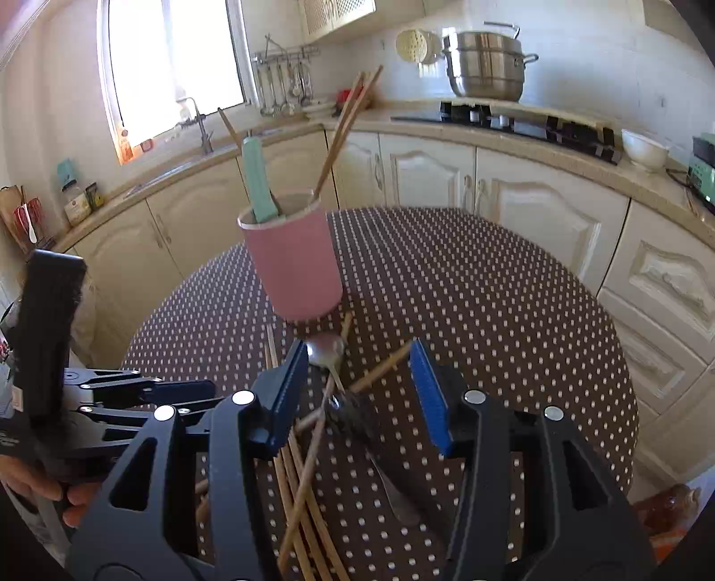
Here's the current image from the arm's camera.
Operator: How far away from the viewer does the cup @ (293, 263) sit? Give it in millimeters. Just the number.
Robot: 237
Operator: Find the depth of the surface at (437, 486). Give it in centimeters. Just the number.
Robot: 13.4
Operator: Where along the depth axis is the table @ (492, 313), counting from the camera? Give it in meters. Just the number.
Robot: 0.245
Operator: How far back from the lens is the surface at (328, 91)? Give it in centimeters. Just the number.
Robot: 159.4
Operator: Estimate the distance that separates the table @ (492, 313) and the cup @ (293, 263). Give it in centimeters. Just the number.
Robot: 19.3
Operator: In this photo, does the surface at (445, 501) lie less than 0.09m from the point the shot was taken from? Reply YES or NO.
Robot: NO
